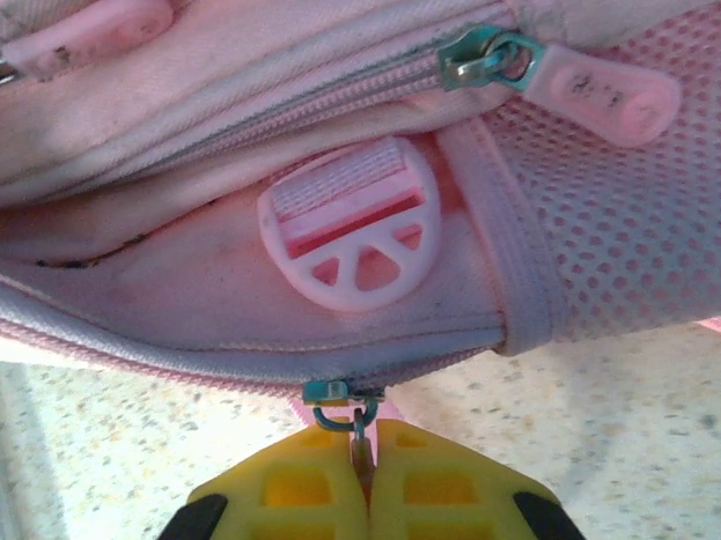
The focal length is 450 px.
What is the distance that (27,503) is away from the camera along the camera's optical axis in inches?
7.67

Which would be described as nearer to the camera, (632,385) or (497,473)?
(497,473)

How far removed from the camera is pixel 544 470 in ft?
0.47

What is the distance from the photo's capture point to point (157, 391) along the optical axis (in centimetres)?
18.0

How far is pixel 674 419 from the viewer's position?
133 millimetres

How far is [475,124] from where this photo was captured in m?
0.10

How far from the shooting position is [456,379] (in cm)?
15.0

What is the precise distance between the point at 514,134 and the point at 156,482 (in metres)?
0.18

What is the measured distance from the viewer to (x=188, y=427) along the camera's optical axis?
0.18 metres

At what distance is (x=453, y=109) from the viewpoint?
91 mm

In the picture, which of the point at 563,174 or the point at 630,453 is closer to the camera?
the point at 563,174

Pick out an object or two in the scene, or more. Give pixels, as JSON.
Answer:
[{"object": "teal zip slider", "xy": [338, 396]}, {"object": "white buckle", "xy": [350, 237]}, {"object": "student bag", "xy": [199, 289]}]

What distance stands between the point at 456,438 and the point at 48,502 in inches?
7.02

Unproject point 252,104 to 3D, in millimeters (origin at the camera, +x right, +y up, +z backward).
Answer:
(-21, 33, -89)

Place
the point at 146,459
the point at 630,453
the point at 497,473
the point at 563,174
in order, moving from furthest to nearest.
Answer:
the point at 146,459
the point at 630,453
the point at 563,174
the point at 497,473

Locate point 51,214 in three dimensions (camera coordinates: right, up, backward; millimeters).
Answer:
(-65, 12, -95)

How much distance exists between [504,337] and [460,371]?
0.06 m

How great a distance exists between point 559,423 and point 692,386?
0.04m
